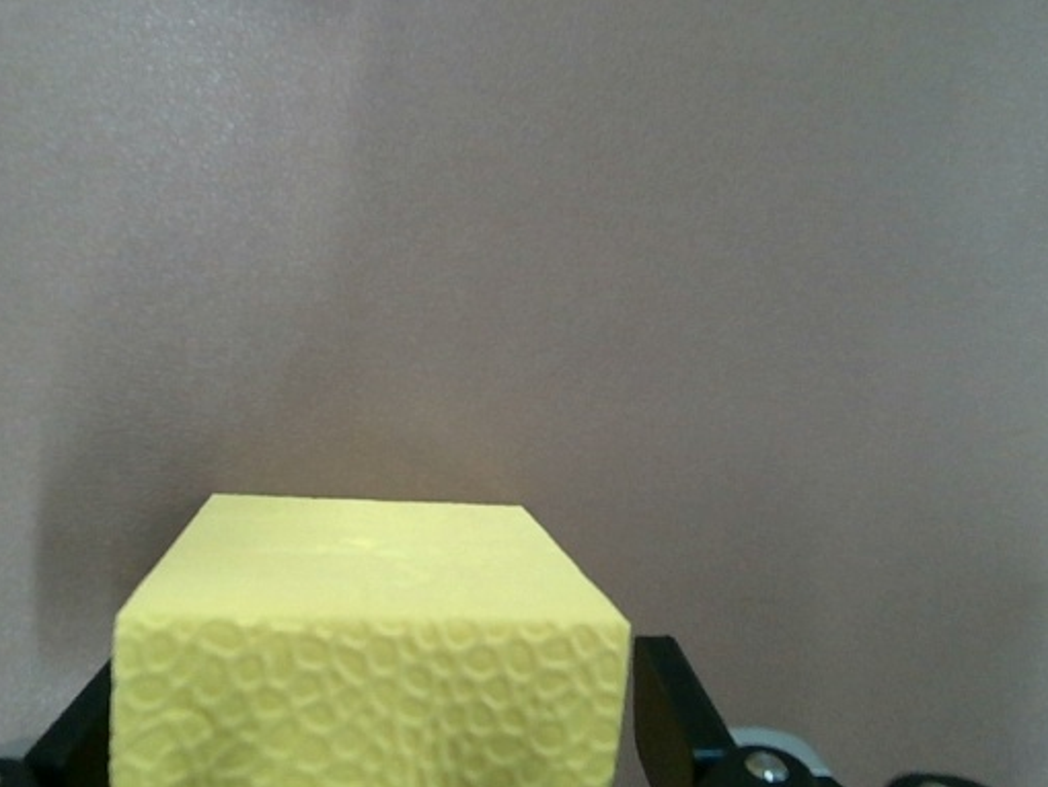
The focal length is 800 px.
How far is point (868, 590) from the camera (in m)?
0.169
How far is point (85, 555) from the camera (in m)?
0.147
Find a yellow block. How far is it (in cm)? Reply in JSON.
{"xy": [354, 677], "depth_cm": 9.3}
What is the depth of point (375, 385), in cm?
15.4
